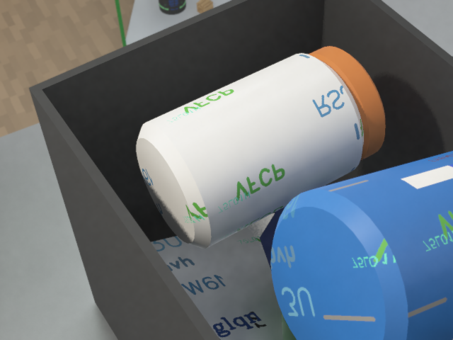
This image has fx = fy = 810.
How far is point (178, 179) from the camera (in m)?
0.389
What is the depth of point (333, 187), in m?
0.337
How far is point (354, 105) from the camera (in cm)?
42.0
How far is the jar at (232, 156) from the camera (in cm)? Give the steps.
Real span ≈ 13.4 cm
Edge pixels: (151, 197), (374, 86)
Span in pixels = sqrt((374 - 151)^2 + (197 - 86)^2) = 249 px
Depth = focal length * real span / span in pixels = 810 * 13.4 / 249 = 43.6 cm
